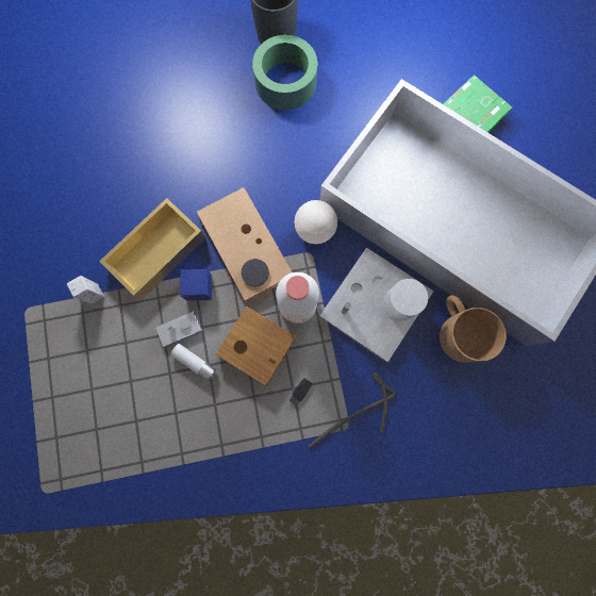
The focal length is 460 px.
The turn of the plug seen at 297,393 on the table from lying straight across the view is 56 deg.
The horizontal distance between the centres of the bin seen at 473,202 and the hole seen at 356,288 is 20.0 centimeters.
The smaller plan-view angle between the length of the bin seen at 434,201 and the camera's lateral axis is 36 deg.
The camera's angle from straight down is 11 deg.
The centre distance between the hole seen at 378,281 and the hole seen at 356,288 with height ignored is 3.5 centimeters.
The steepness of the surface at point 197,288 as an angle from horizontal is 1 deg.
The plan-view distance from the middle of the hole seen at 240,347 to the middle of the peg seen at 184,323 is 9.5 centimeters.
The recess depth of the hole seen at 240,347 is 1.2 centimeters.
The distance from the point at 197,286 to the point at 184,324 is 6.1 centimeters.
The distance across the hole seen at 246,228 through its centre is 1.7 centimeters.
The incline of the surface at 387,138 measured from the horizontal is 0 deg.
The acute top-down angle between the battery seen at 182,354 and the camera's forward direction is 55 deg.
